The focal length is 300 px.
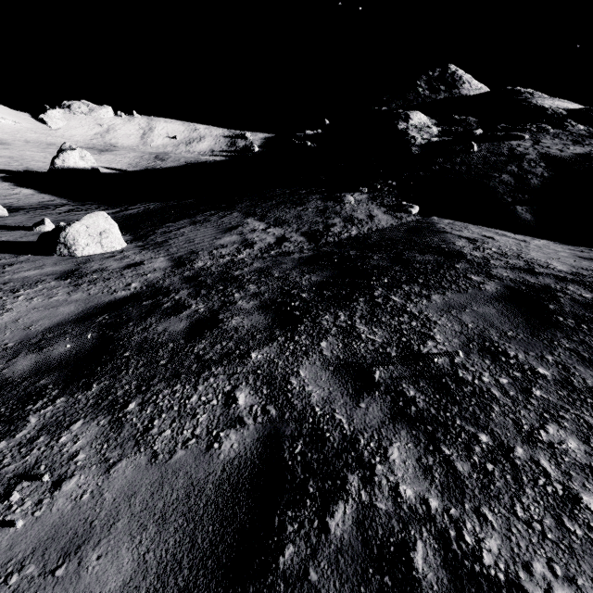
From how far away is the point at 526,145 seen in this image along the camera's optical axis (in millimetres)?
18703

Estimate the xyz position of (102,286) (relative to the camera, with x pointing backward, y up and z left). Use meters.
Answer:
(-5.37, 0.18, 3.51)

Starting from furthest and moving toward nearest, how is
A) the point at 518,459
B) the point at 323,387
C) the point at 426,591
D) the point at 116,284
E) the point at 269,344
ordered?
the point at 116,284
the point at 269,344
the point at 323,387
the point at 518,459
the point at 426,591

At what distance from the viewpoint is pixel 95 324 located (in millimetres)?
3961

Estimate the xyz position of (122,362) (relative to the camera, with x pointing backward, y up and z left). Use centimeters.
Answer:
(-300, -67, 176)

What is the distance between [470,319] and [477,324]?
13 centimetres

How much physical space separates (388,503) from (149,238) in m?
10.1

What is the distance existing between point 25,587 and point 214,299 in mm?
3417

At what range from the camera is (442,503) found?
65.2 inches

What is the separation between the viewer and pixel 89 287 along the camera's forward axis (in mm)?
5305

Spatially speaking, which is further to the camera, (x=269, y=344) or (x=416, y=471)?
(x=269, y=344)

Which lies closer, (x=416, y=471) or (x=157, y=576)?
(x=157, y=576)

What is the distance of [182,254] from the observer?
7582 millimetres

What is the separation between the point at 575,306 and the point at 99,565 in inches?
204

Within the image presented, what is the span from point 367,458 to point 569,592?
998 mm

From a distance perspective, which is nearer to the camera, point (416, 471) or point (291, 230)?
point (416, 471)

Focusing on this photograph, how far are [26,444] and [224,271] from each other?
174 inches

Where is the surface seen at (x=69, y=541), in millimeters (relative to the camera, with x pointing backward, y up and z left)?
(-1533, -1267, 1171)

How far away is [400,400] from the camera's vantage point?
92.7 inches

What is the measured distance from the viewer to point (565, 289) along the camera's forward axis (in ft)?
13.8

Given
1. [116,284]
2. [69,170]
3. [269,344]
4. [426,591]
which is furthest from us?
[69,170]

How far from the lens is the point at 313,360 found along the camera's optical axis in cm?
286

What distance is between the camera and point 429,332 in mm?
3266
